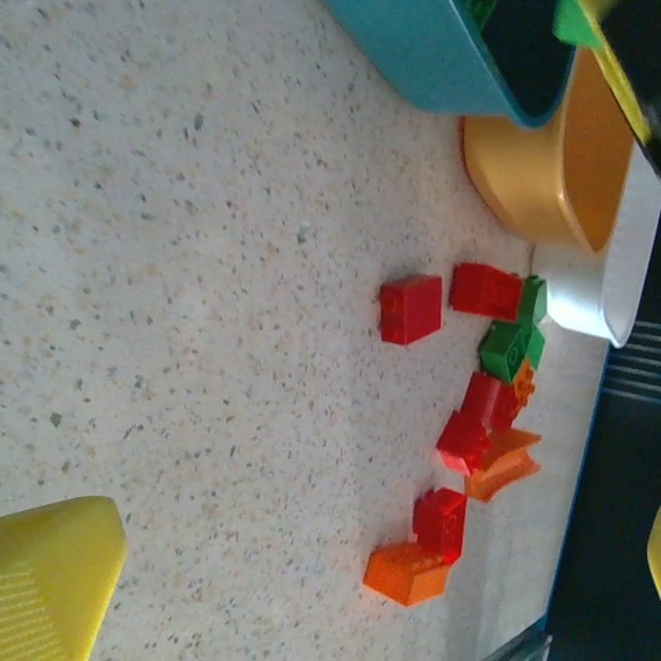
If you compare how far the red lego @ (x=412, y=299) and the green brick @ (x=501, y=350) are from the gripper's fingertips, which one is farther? green brick
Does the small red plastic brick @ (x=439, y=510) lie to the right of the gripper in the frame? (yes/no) Yes
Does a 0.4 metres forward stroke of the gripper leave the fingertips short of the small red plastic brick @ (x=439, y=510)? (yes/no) No
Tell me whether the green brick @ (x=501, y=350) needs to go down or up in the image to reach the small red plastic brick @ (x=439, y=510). down
